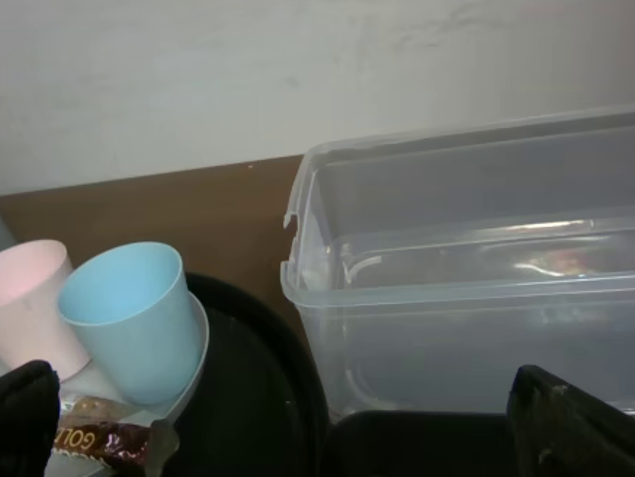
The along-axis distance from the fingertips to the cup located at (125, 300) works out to 194 mm.
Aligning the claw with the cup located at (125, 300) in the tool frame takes 106 mm left and 114 mm down.
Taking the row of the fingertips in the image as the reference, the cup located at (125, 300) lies above it.
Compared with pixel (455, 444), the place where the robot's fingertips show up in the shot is higher.
